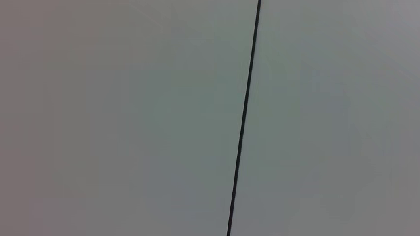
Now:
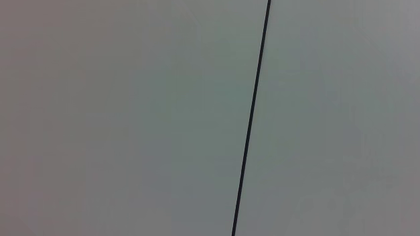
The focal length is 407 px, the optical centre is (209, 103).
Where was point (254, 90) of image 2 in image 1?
[247, 90]
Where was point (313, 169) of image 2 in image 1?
[307, 168]
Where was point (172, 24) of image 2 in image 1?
[162, 25]
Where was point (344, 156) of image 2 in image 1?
[338, 155]
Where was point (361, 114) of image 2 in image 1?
[354, 112]
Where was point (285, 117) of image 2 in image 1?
[278, 117]
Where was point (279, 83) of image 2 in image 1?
[271, 83]
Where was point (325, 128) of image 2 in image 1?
[319, 127]
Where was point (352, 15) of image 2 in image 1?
[342, 13]
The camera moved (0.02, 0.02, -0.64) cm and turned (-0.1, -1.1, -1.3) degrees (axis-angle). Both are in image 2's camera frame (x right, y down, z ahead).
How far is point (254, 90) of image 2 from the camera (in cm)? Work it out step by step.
In image 1: (247, 90)
Lens distortion: small
Without the rotation = (247, 90) rotated by (0.1, 1.1, 1.3) degrees = (255, 90)
Shift in x = 255 - 254 = 1 px, too small to triangulate
Depth by eye ≈ 53.9 cm
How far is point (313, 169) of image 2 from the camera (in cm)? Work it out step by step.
In image 1: (307, 168)
Lens distortion: small
Without the rotation = (307, 168) rotated by (0.1, 1.1, 1.3) degrees = (314, 170)
Shift in x = 314 - 313 = 1 px, too small to triangulate
Depth by eye ≈ 50.8 cm
